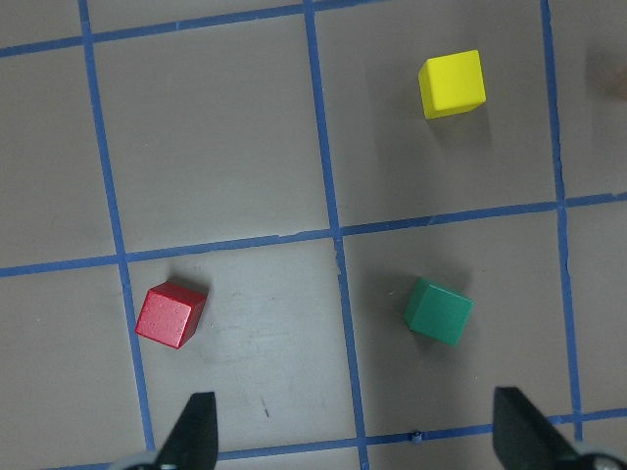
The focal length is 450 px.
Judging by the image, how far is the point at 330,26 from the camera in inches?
18.59

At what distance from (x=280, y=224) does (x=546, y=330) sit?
30.9cm

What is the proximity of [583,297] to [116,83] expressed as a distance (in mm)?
549

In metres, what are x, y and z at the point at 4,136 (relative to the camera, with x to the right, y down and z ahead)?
(-0.337, -0.109, 0.490)

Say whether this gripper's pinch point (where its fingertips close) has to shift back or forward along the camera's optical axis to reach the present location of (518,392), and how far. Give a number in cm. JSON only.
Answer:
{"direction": "back", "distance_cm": 2.1}

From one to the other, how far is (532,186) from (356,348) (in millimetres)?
255

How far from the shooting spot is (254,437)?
20.06 inches

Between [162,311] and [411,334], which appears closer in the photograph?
[162,311]

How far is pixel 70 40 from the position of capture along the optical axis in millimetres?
481

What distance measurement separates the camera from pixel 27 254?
1.639 feet

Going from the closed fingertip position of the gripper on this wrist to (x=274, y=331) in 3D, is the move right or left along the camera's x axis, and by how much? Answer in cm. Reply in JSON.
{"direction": "left", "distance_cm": 5.8}

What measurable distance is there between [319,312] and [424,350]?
0.398 ft

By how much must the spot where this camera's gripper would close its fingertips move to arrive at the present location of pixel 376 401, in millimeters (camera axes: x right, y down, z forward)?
(55, 125, 342)

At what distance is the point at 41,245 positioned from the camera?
0.499 meters

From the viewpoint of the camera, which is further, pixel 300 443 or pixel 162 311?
pixel 300 443

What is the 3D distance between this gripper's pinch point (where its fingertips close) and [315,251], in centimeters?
33.4

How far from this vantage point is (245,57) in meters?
0.477

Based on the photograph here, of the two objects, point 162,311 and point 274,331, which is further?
point 274,331

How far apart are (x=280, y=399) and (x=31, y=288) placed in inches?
11.91

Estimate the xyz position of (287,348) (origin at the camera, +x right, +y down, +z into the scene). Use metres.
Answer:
(-0.031, 0.123, 0.501)

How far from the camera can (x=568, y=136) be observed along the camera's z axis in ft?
1.558

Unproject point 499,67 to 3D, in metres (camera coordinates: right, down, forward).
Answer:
(0.190, -0.176, 0.471)

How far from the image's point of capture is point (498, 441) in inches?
5.56

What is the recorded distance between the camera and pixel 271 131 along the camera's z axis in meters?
0.482

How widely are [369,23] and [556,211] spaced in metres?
0.279
